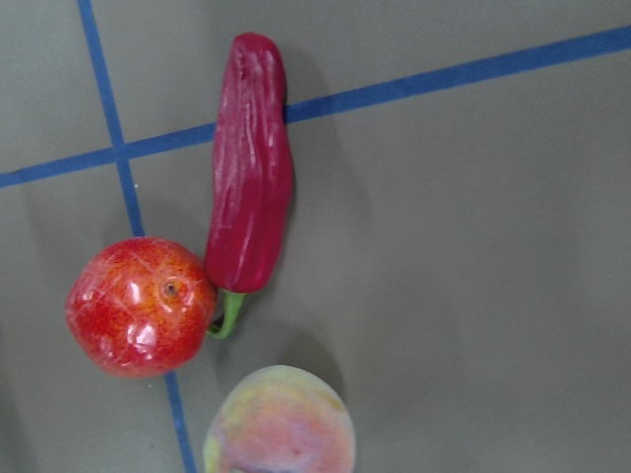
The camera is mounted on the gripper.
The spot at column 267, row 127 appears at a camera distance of 23 centimetres.
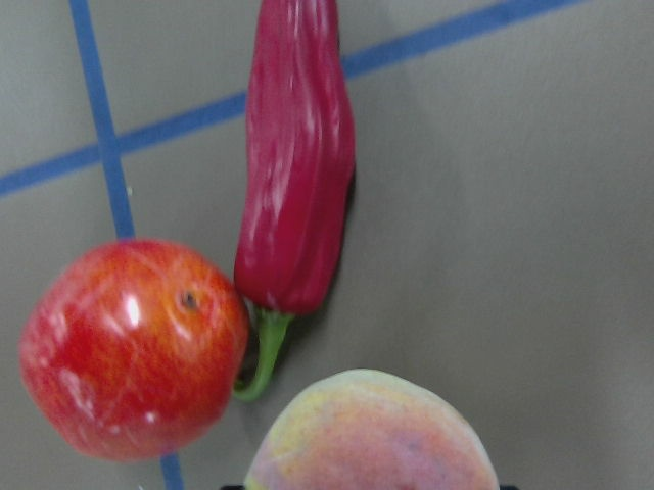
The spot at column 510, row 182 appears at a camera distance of 18 centimetres.
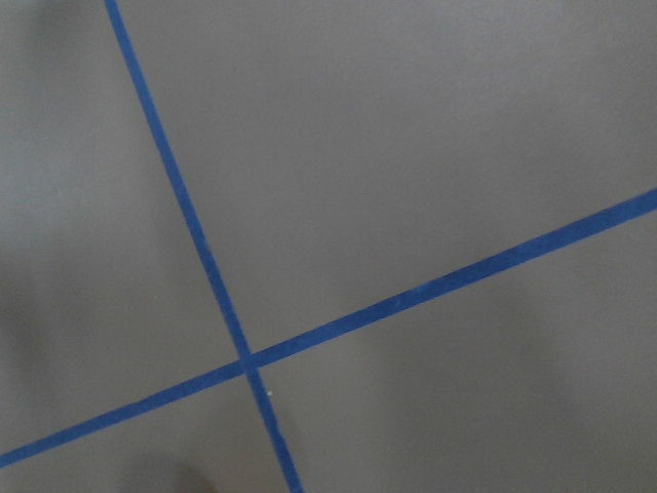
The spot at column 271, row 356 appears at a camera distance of 30 centimetres.
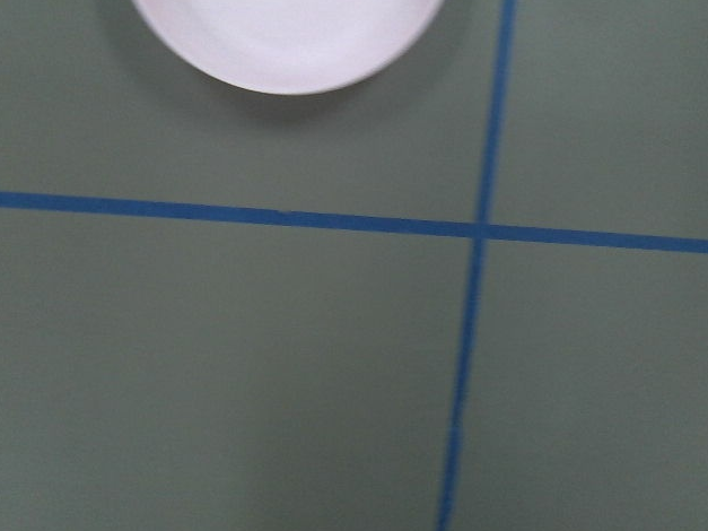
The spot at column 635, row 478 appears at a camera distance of 38 centimetres.
